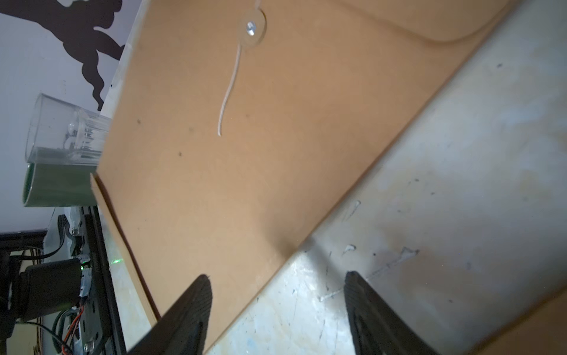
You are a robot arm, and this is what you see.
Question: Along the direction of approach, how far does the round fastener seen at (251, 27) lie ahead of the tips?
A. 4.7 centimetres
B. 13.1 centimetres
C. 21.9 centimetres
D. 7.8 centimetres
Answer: B. 13.1 centimetres

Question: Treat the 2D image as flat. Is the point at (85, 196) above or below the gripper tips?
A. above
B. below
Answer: A. above

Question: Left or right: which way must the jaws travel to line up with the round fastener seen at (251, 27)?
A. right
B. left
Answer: B. left

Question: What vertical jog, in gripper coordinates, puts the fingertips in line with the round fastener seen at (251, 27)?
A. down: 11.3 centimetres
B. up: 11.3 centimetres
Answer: B. up: 11.3 centimetres

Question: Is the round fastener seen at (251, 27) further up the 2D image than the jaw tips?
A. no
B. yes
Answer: B. yes

